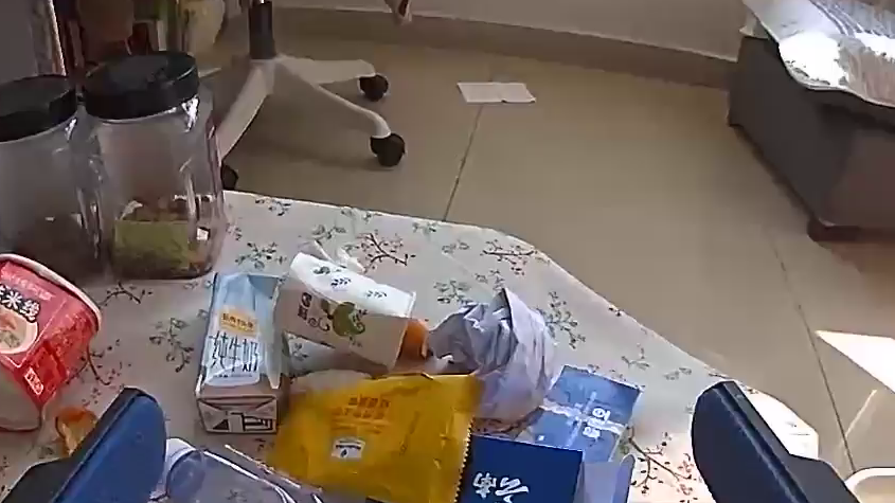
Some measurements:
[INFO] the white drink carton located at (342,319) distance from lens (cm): 38.5
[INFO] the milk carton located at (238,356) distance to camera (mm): 399
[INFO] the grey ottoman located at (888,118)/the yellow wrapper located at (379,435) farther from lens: grey ottoman
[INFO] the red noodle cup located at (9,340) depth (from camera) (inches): 13.0
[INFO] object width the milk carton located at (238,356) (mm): 51
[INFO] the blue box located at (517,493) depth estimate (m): 0.296
